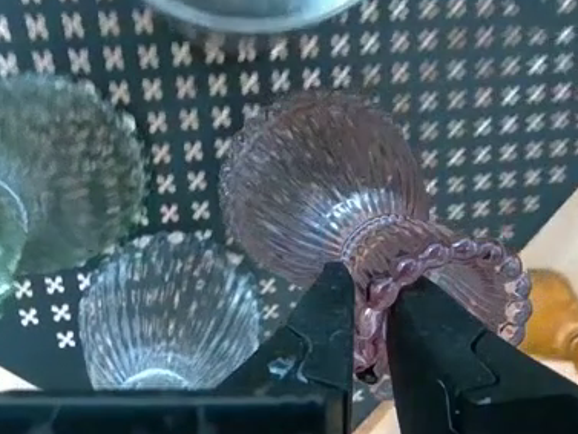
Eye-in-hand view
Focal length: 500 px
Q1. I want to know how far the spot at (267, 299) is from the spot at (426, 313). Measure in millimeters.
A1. 128

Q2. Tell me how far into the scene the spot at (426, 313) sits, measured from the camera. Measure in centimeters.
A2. 8.0

